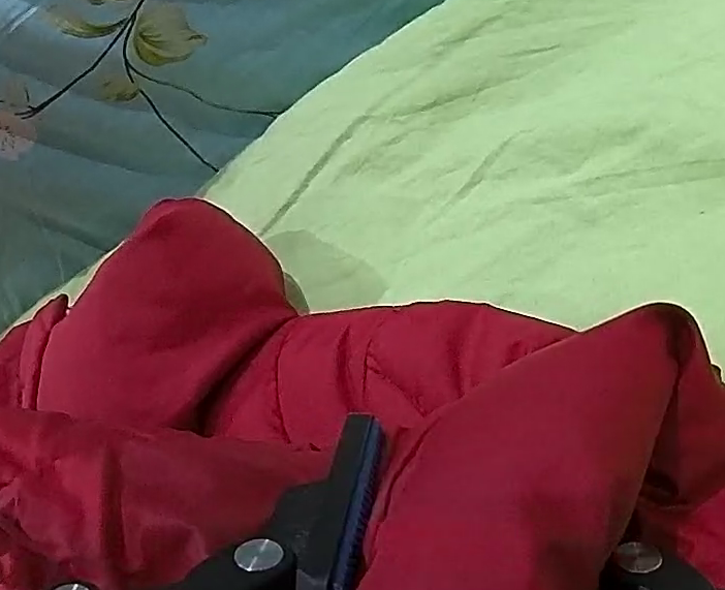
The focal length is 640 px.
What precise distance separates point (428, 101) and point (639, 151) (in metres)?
0.09

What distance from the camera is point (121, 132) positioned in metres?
0.29

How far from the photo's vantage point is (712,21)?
0.532ft

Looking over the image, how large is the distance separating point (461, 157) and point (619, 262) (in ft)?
0.24

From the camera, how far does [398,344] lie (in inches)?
6.44

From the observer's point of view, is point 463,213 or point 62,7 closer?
point 463,213

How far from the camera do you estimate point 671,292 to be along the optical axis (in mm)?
138

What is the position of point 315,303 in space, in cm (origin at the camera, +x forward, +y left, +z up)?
(22.3, 1.7, -0.3)

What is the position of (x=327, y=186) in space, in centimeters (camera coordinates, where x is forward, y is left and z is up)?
(24.3, 1.4, 4.2)

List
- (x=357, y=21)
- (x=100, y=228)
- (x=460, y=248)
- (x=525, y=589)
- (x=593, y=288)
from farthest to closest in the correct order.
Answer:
(x=100, y=228)
(x=357, y=21)
(x=460, y=248)
(x=593, y=288)
(x=525, y=589)

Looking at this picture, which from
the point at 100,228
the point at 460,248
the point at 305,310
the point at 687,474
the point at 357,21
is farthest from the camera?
the point at 100,228

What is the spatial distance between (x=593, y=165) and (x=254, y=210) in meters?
0.15

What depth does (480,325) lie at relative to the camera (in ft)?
0.52

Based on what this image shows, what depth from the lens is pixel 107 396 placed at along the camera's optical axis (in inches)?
7.78

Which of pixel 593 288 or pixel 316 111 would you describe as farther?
pixel 316 111

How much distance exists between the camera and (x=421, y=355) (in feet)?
0.52

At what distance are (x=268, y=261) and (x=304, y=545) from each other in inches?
5.70

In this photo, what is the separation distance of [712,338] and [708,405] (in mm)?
26

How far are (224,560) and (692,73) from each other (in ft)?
0.56

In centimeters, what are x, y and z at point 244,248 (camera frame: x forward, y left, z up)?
(21.8, 4.1, 1.6)

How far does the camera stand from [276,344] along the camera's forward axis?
19.3 cm

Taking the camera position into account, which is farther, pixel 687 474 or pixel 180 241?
pixel 180 241

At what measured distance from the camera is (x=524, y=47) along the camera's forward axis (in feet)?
0.68
